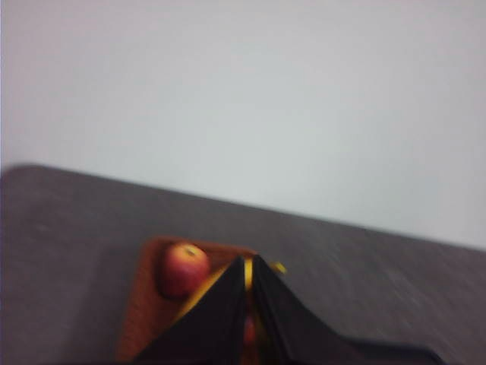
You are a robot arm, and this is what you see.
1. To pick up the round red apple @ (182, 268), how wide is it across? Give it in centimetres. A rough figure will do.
Approximately 8 cm.
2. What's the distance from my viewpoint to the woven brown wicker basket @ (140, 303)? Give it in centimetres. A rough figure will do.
I'd say 42 cm.
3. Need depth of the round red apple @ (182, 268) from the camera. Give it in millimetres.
Estimated at 475 mm.
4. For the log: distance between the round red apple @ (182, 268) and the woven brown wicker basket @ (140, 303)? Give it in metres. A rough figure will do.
The distance is about 0.07 m.
